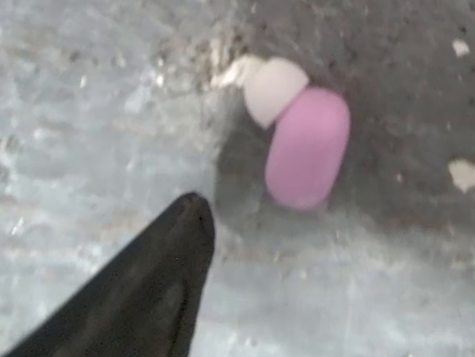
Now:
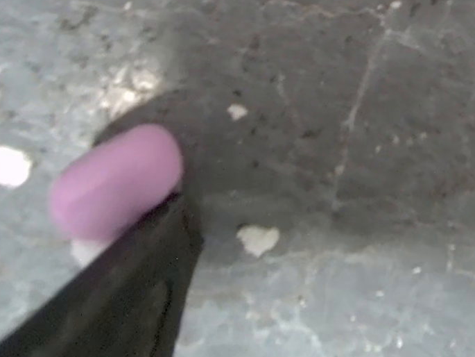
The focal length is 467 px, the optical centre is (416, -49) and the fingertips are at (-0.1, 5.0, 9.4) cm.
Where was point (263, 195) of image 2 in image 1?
out of view
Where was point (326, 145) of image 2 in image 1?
out of view
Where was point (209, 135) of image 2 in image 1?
[432, 67]
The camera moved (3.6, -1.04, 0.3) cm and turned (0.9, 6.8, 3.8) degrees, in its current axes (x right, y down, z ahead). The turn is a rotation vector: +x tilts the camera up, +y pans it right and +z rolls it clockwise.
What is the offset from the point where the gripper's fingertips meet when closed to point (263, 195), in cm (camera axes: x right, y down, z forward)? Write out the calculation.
Same point in image 1: out of view, so can't triangulate
Depth by eye ≈ 9.9 cm
Right of the camera ≈ -3.3 cm
Down from the camera ≈ 4.9 cm
From the fingertips = (right, down, depth) - fingertips = (-3.3, 4.9, 9.9) - (-0.1, 5.0, 9.4) = (-3.2, -0.1, 0.5) cm
If I closed now, would that point be between the fingertips? maybe
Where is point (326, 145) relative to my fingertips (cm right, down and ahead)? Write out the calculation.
Same point in image 1: out of view, so can't triangulate
Depth by eye ≈ 10.0 cm
Right of the camera ≈ -1.9 cm
Down from the camera ≈ 3.9 cm
From the fingertips = (right, down, depth) - fingertips = (-1.9, 3.9, 10.0) - (-0.1, 5.0, 9.4) = (-1.8, -1.1, 0.6) cm
If I closed now, would that point be between the fingertips? maybe
